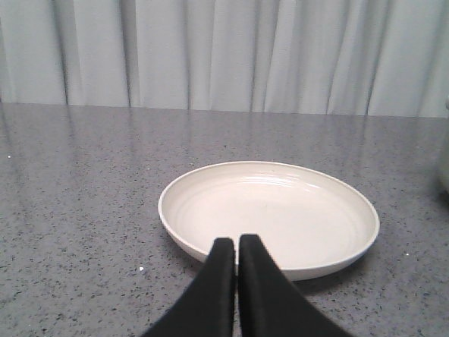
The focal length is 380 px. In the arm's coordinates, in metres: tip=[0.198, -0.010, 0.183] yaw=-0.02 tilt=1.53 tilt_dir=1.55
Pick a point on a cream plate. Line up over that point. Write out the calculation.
Cream plate: pixel (269, 213)
Where the gripper would land: below the picture
Error right in the picture: about 0.045 m
Error up in the picture: about 0.227 m
Picture right, in the arm's axes = (cos(yaw), sin(yaw)) = (cos(-0.02), sin(-0.02)) = (1.000, -0.020)
Picture up, in the arm's axes = (-sin(yaw), cos(yaw)) = (0.020, 1.000)
Move = error right * picture right + error up * picture up = 0.045 * (1.000, -0.020) + 0.227 * (0.020, 1.000) = (0.050, 0.226) m
Target = tip + move = (0.198, -0.010) + (0.050, 0.226) = (0.248, 0.216) m
Distance to move = sqrt(0.050^2 + 0.226^2) = 0.231 m
Lined up before the move (within 0.02 m)? 0.231 >= 0.02, so no
